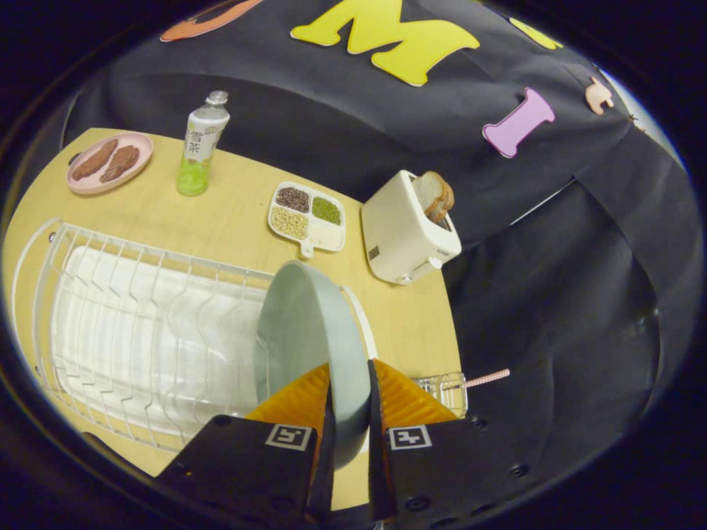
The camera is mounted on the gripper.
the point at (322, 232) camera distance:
19.9 inches.
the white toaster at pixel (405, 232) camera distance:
17.1 inches.
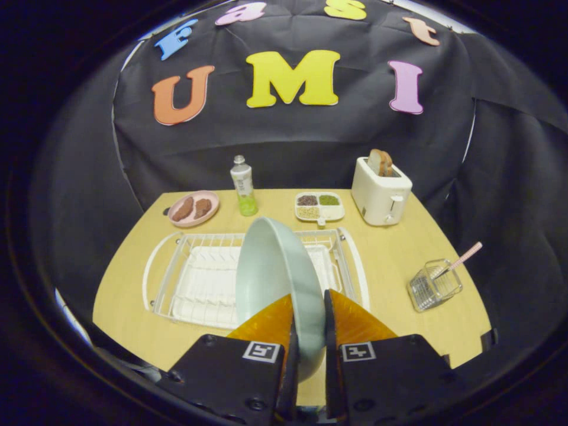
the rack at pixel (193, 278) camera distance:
16.8 inches.
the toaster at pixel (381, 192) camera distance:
18.9 inches.
